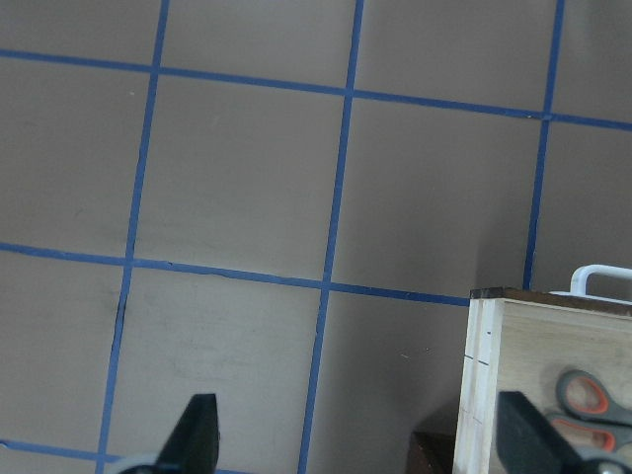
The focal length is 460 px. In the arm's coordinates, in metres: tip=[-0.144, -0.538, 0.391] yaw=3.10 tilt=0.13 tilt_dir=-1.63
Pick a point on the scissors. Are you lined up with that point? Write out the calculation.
Scissors: at (597, 422)
Where the gripper would land: (328, 293)
Offset right in the picture ~ 0.248 m
Offset up in the picture ~ -0.110 m
Picture right, in the arm's axes = (cos(yaw), sin(yaw)) = (cos(3.10), sin(3.10)) = (-0.999, 0.042)
Picture up, in the arm's axes = (-sin(yaw), cos(yaw)) = (-0.042, -0.999)
Move = offset right * picture right + offset up * picture up = 0.248 * (-0.999, 0.042) + (-0.110) * (-0.042, -0.999) = (-0.243, 0.120) m
New position = tip + move = (-0.144, -0.538) + (-0.243, 0.120) = (-0.387, -0.418) m
Length of the move = sqrt((-0.243)**2 + 0.120**2) = 0.271 m
Lined up (within 0.02 m)? 0.271 >= 0.02, so no
